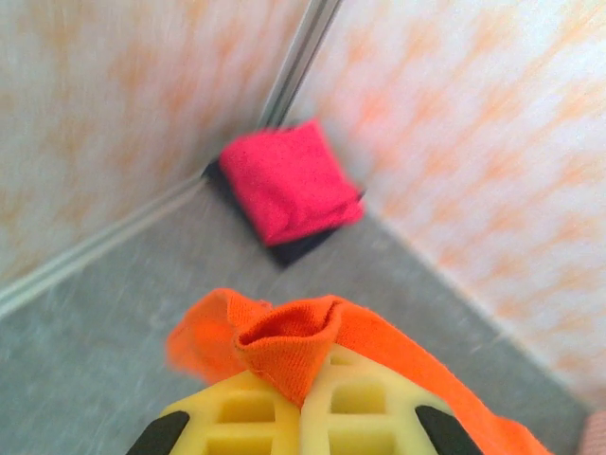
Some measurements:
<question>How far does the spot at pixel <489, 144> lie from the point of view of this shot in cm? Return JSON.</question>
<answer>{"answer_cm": 55.4}</answer>
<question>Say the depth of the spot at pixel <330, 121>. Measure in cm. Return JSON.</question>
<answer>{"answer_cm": 68.4}</answer>
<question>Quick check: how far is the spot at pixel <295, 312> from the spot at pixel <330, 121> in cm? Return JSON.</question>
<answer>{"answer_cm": 64.2}</answer>
